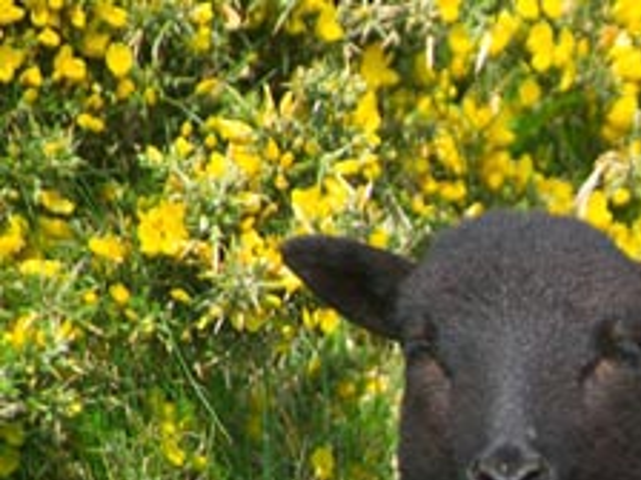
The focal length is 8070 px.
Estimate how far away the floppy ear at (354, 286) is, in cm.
438.0
